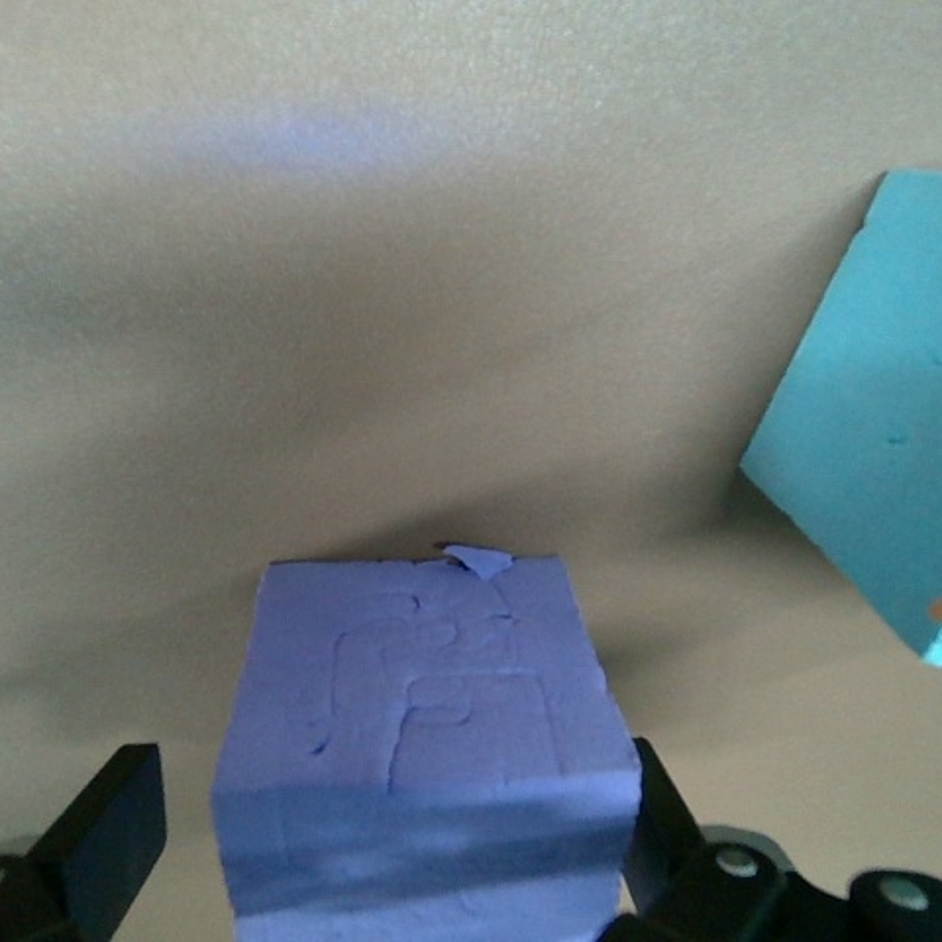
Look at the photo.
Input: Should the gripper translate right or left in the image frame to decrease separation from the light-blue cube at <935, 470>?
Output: Right.
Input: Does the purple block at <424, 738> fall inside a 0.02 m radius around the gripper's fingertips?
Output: No.
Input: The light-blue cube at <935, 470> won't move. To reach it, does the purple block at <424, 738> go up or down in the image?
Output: Up.
